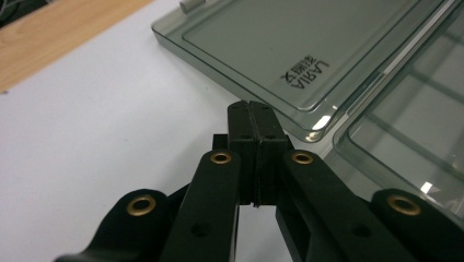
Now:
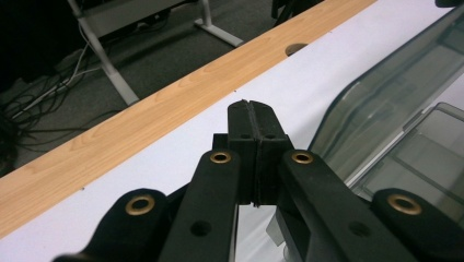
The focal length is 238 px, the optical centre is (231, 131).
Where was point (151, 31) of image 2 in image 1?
out of view
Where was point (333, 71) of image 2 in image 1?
out of view
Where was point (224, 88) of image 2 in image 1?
out of view
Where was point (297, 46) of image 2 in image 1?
out of view
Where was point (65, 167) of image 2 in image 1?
out of view
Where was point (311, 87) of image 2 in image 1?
out of view
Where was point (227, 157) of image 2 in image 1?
on the gripper
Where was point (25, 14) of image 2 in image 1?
out of view
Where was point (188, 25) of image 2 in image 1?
out of view
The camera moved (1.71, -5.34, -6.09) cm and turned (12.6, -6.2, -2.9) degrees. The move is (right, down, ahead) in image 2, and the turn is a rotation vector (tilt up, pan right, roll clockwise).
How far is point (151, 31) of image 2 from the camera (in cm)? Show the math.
In image 1: out of view, so can't triangulate
Depth ≈ 184.9 cm
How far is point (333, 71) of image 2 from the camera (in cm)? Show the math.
In image 1: out of view, so can't triangulate
Depth ≈ 31.6 cm
